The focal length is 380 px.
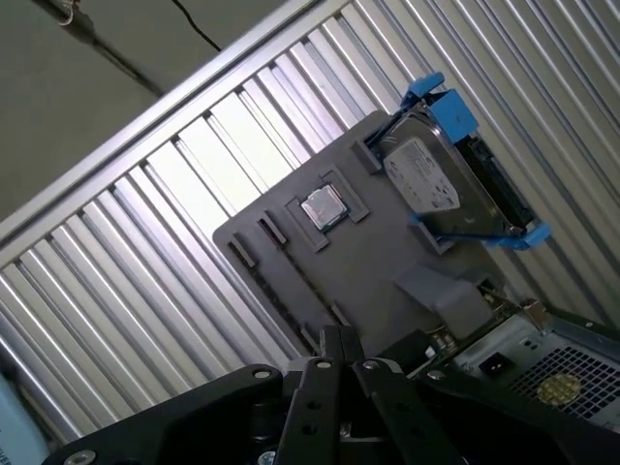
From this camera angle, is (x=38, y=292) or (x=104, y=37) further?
(x=104, y=37)

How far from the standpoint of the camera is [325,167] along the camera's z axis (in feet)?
1.187

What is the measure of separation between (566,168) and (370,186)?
0.648ft

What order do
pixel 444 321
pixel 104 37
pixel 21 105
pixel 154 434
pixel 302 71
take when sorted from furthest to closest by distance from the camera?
pixel 21 105 > pixel 104 37 > pixel 302 71 > pixel 444 321 > pixel 154 434

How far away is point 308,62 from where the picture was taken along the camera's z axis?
0.366 meters

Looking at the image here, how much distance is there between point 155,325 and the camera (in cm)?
37.8

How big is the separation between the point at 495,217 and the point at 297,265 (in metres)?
0.189

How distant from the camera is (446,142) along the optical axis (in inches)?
8.74

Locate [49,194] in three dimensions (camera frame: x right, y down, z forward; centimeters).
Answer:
(-25.1, -4.1, 36.4)

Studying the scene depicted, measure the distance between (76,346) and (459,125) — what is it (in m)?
0.397

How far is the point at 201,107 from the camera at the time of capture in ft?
1.199

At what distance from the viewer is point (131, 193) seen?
37.1 cm

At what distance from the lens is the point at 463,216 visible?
0.267m

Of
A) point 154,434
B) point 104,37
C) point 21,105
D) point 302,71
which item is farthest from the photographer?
point 21,105

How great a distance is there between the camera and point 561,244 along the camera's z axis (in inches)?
14.95

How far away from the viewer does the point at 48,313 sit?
0.375 metres

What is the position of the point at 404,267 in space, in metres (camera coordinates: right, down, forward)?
(0.091, 0.030, 0.371)

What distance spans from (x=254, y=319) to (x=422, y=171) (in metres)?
0.214

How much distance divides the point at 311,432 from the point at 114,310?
0.356 meters

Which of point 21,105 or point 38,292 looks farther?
point 21,105

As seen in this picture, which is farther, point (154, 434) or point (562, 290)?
point (562, 290)

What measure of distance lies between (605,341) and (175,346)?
36.7cm

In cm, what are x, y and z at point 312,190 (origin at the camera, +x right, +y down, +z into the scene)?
(0.1, -4.4, 35.9)
